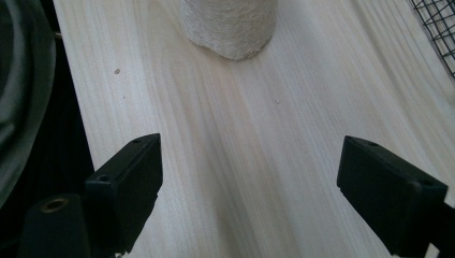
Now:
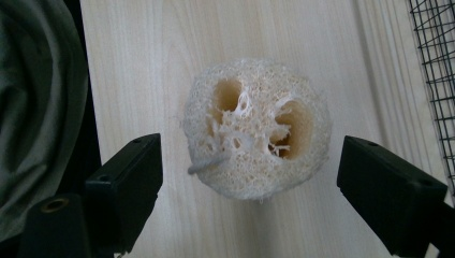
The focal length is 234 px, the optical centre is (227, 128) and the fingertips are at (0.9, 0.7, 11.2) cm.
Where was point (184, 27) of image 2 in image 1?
out of view
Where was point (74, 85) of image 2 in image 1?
[40, 50]
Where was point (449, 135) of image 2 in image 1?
out of view
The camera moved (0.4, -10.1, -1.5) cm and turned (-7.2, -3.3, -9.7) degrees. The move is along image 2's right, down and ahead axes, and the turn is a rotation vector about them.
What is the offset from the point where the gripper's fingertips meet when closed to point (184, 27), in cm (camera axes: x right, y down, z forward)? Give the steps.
In image 1: out of view, so can't triangulate
Depth by eye ~ 18.1 cm
Right of the camera = (x - centre x) * depth / focal length = (184 - 227) * 18.1 / 234 = -3.3 cm
Down from the camera = (y - centre y) * depth / focal length = (27 - 128) * 18.1 / 234 = -7.8 cm
From the fingertips = (right, down, depth) - fingertips = (-3.3, -7.8, 18.1) - (0.9, 0.7, 11.2) = (-4.2, -8.5, 6.9) cm
Is that point where the fingertips would close? no
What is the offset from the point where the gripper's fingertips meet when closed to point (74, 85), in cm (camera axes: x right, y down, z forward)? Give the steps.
In image 1: (40, 50)
Lens distortion: small
With the camera's turn undone = (40, 50) rotated by (7.2, 3.3, 9.7) degrees = (69, -11)
Parallax in y = -11 - 85 = -96 px
Pixels from centre = -11 - 128 = -139 px
Depth = (focal length * move down - pixels from centre * move ahead) / parallax = (234 * (-10.1) - (-139) * (-1.5)) / (-96) = (-2363.4 - 208.5) / (-96) = -2571.9 / (-96) = 26.8 cm
Right of the camera = (x - centre x) * depth / focal length = (74 - 227) * 26.8 / 234 = -17.5 cm
Down from the camera = (y - centre y) * depth / focal length = (85 - 128) * 26.8 / 234 = -4.9 cm
From the fingertips = (right, down, depth) - fingertips = (-17.5, -4.9, 26.8) - (0.9, 0.7, 11.2) = (-18.4, -5.6, 15.6) cm
Is that point where the fingertips would close? no
